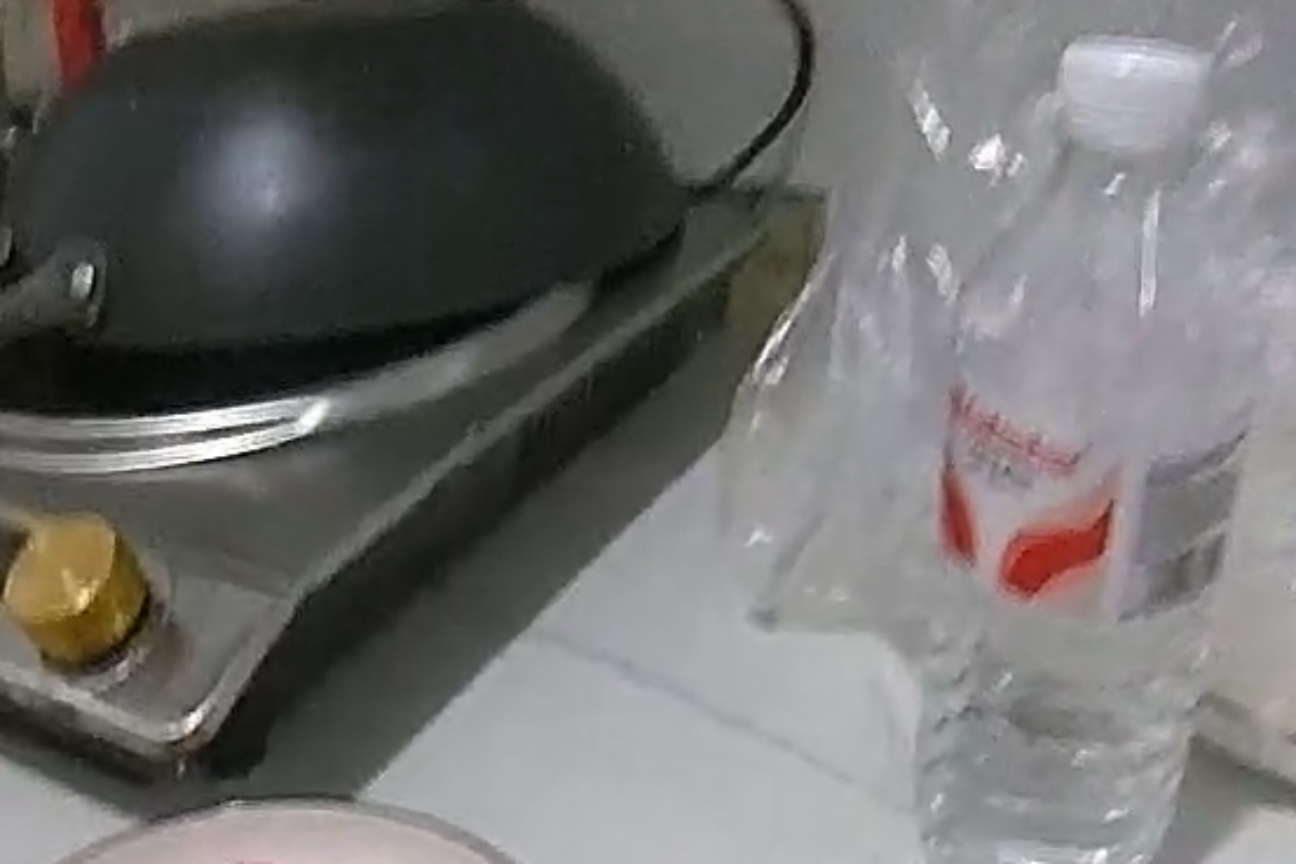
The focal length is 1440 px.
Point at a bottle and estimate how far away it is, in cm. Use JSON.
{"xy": [1107, 389], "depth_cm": 28.6}
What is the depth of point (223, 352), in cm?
49.0
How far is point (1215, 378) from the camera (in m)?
0.29
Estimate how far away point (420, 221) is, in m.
0.50
